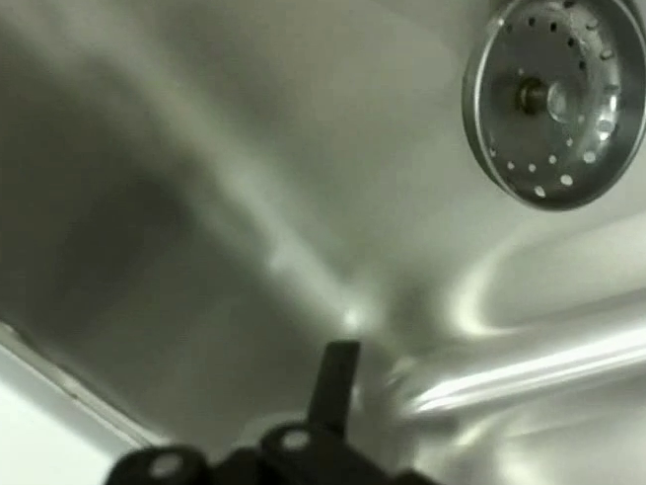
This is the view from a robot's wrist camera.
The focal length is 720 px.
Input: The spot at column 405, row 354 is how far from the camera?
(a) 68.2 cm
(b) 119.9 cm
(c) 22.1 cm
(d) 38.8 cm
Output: d
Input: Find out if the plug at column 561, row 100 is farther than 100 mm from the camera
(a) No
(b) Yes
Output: b
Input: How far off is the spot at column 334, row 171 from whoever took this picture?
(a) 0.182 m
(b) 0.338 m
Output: b
